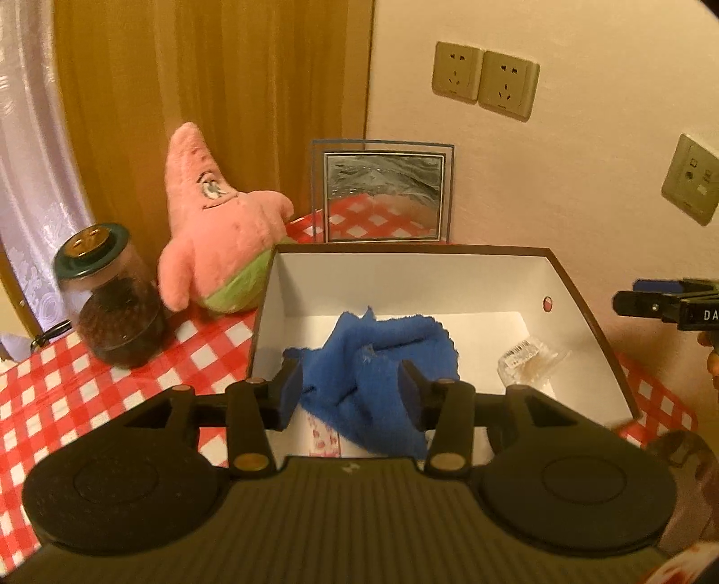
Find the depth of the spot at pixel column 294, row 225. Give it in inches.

Approximately 22.9 inches.

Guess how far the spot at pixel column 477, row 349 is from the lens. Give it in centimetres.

40.2 centimetres, roughly.

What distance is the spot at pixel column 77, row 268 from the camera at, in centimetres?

26.1 centimetres or so.

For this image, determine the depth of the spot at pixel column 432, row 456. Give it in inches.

Roughly 2.4 inches.

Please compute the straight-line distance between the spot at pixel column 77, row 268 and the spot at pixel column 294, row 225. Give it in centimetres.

~38.0 centimetres

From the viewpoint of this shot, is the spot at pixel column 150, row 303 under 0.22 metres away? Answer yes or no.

no

